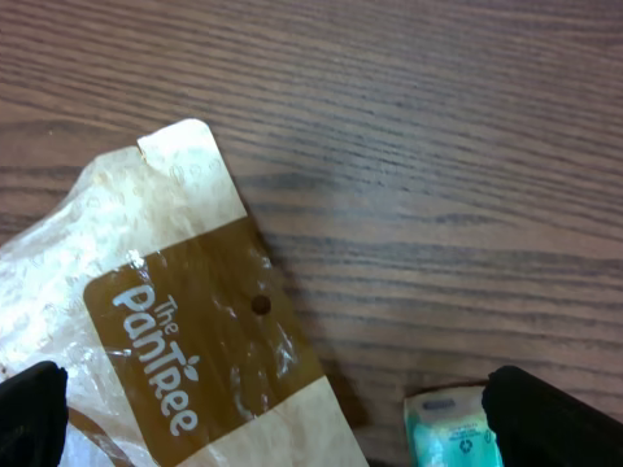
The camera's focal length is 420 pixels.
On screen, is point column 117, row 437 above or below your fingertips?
below

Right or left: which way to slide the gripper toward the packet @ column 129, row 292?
left

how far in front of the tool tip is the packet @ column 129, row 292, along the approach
about 2 in

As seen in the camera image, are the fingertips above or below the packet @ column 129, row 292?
below

